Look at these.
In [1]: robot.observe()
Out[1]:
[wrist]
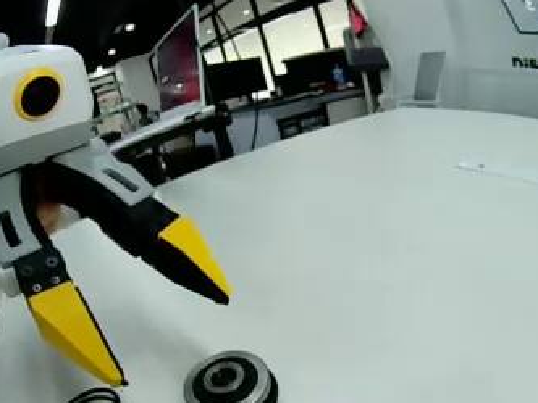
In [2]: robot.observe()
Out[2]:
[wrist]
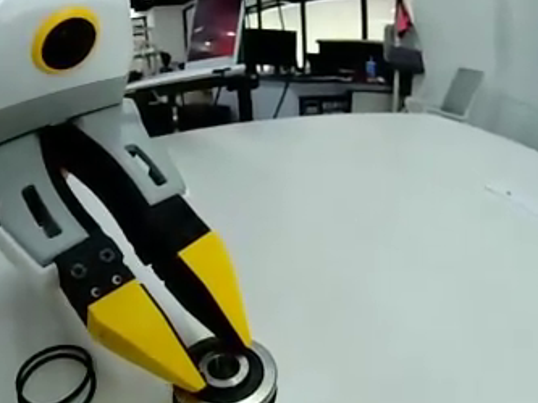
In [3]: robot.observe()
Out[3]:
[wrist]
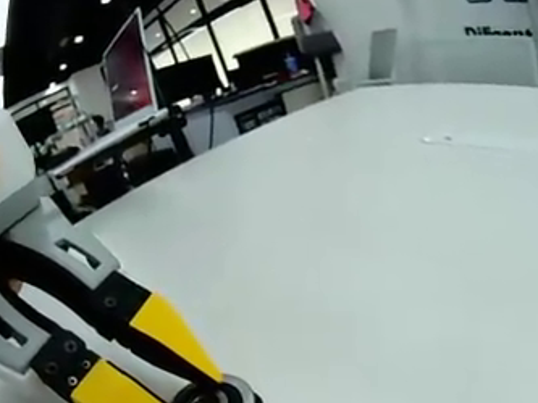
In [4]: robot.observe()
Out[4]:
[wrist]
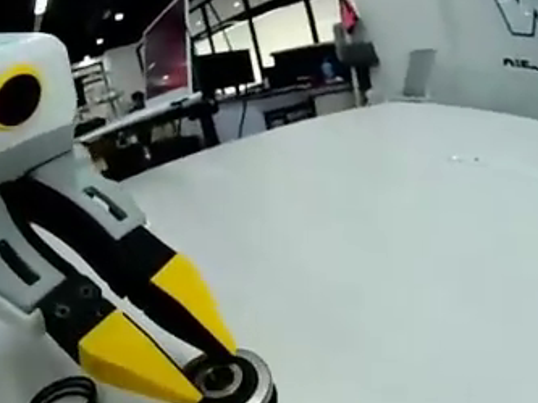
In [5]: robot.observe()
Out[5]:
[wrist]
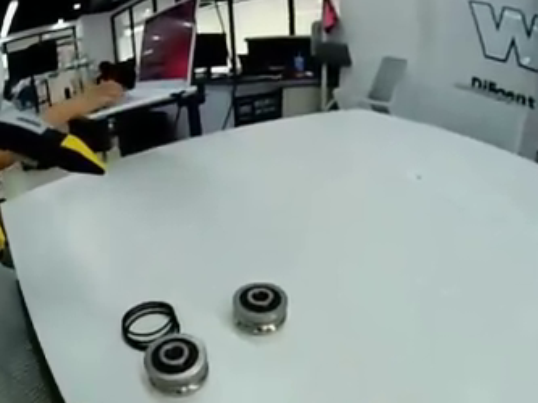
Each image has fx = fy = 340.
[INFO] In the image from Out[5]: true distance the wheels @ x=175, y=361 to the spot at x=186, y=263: 140 mm.
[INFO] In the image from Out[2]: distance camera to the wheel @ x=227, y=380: 114 mm.
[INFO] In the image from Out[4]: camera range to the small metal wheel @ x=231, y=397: 114 mm.
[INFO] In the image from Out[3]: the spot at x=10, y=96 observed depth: 3964 mm.
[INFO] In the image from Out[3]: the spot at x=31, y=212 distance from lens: 144 mm.
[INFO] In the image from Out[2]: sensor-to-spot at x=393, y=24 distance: 2205 mm.
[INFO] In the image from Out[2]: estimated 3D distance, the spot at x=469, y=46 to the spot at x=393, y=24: 600 mm.
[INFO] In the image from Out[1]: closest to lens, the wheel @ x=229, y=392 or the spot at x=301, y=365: The wheel @ x=229, y=392.
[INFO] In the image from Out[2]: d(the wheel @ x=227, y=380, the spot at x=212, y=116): 2265 mm.
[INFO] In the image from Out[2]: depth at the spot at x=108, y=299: 103 mm.
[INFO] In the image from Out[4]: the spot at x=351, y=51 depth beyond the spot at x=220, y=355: 2170 mm.
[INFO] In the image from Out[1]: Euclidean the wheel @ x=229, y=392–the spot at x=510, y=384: 139 mm.
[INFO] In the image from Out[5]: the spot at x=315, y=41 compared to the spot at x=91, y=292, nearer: The spot at x=91, y=292.
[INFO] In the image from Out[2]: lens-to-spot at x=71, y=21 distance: 85 mm.
